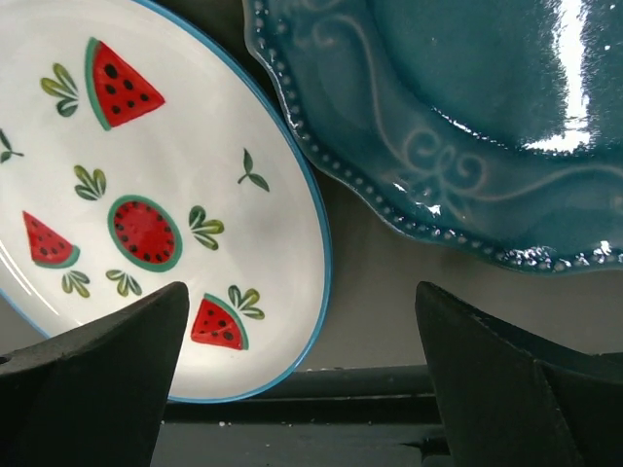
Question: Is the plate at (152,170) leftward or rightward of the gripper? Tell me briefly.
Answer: Left, no doubt.

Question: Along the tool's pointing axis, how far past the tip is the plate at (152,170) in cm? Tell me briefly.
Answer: 5.0 cm more.

